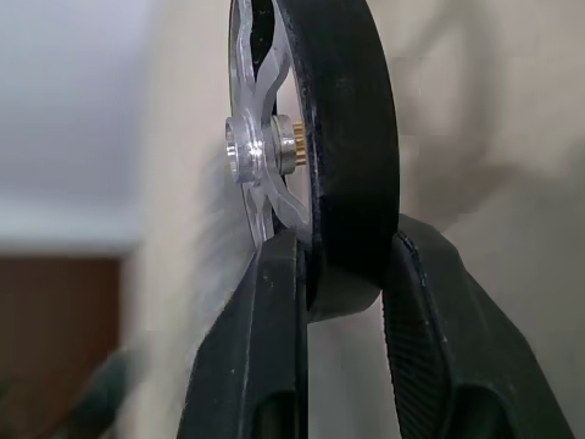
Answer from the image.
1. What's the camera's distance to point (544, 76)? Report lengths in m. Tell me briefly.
From where the picture was taken, point (544, 76) is about 0.098 m away.
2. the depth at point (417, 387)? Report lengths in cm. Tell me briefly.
From where the picture was taken, point (417, 387) is about 7.0 cm away.
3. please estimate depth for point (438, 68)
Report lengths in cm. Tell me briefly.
The z-distance from the camera to point (438, 68) is 12.7 cm.
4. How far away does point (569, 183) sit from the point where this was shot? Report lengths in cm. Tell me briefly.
From where the picture was taken, point (569, 183) is about 9.1 cm away.
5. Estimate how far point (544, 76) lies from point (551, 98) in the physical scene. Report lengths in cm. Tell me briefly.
The estimated distance from point (544, 76) to point (551, 98) is 0.5 cm.
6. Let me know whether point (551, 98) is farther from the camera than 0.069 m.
Yes.
